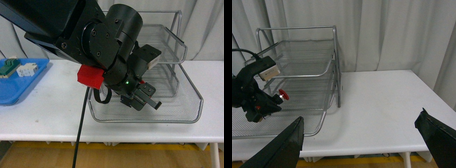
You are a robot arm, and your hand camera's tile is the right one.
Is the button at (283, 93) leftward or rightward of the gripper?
Left
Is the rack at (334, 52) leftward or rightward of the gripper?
Left
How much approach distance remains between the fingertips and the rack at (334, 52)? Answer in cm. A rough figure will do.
38 centimeters
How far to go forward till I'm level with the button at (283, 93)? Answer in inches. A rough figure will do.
9 inches
